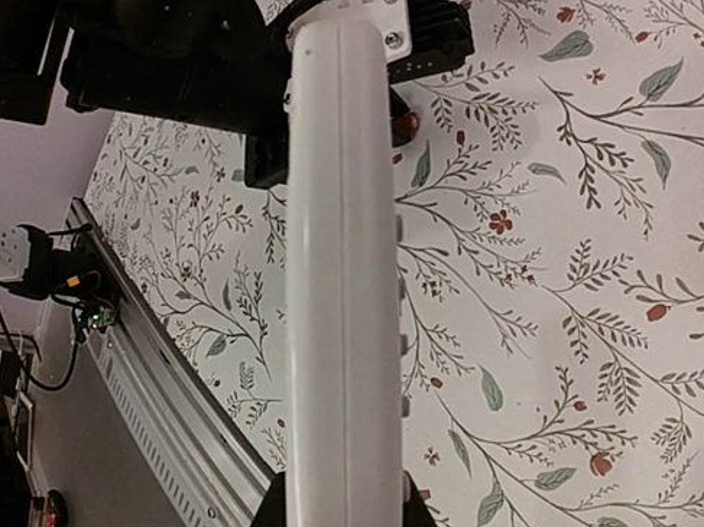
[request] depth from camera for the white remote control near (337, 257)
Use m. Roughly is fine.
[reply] Roughly 0.07 meters
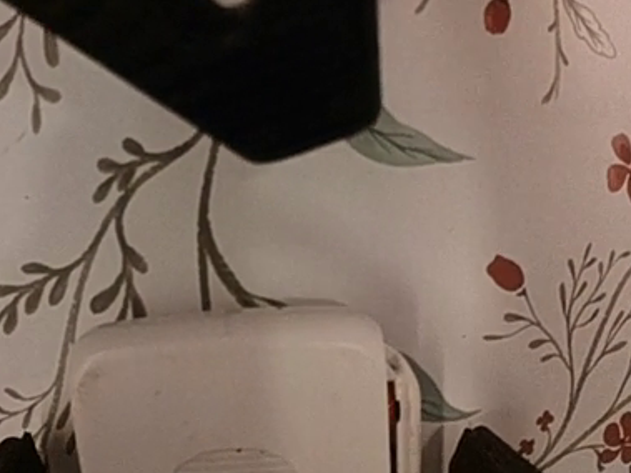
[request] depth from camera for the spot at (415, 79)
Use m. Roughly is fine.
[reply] Roughly 0.10 meters
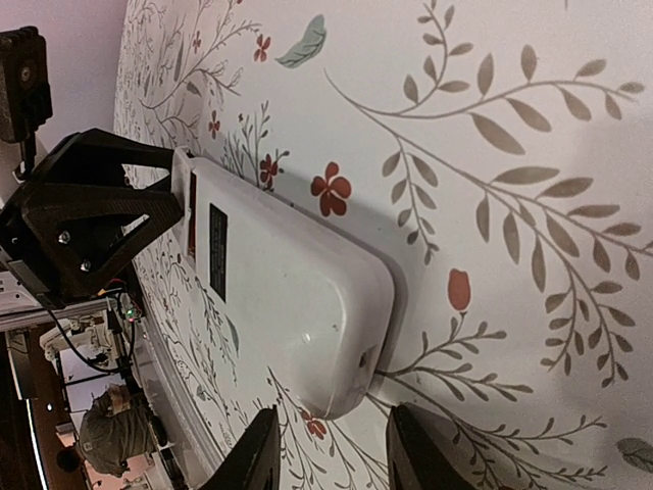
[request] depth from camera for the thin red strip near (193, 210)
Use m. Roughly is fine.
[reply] Roughly 0.15 meters
